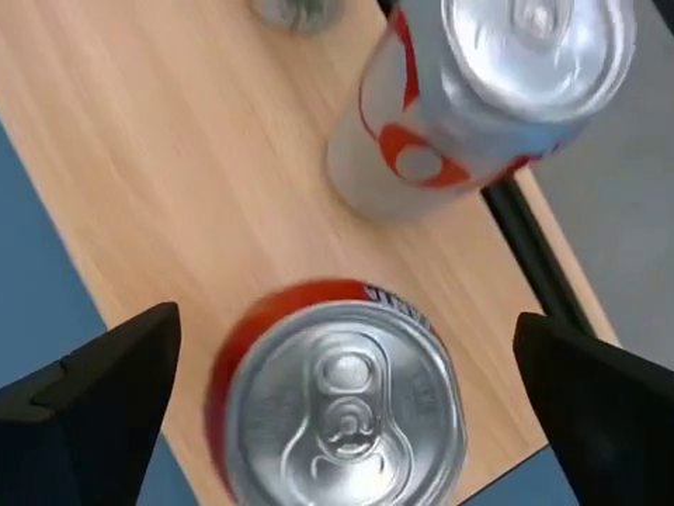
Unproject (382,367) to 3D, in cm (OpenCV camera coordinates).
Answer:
(1.2, 2.9, 11.8)

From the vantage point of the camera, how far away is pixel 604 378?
8.1cm

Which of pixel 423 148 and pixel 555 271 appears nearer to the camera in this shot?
pixel 423 148

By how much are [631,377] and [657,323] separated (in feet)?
4.510

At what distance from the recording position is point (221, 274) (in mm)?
217

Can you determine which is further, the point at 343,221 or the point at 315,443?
the point at 343,221

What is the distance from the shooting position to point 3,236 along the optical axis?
240 mm

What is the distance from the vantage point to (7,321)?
236 millimetres

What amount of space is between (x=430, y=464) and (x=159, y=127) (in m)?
0.190

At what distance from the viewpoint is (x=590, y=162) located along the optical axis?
122.5cm

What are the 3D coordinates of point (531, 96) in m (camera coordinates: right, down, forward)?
(0.048, -0.039, 0.117)

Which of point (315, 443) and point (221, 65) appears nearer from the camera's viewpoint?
point (315, 443)

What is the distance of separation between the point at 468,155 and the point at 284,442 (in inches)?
3.59

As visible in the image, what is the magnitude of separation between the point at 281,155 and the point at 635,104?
137.8 centimetres

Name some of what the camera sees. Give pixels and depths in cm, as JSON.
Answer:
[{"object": "red can", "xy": [334, 408], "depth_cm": 11.5}]

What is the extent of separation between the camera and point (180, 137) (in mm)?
221

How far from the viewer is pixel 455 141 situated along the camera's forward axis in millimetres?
126

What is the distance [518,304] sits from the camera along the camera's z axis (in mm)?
244
